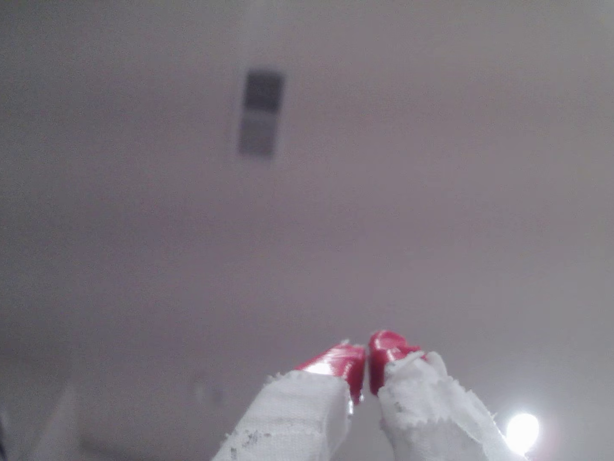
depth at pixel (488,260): 80 cm
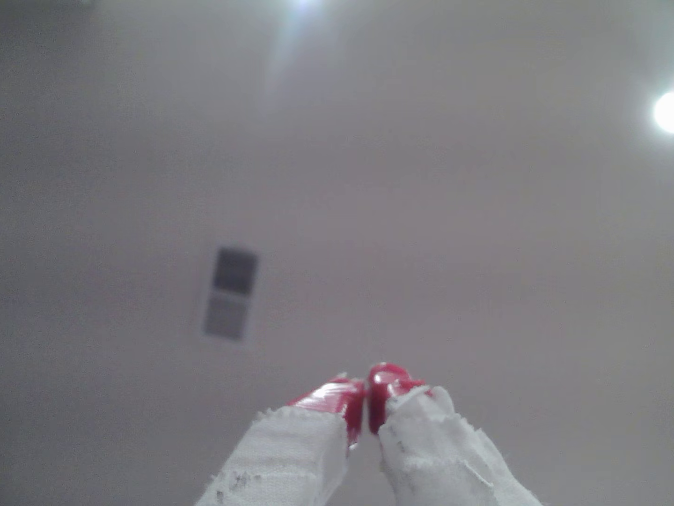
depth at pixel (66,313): 84 cm
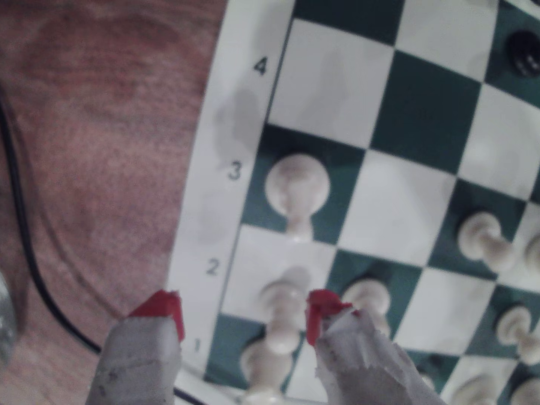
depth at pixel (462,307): 18 cm
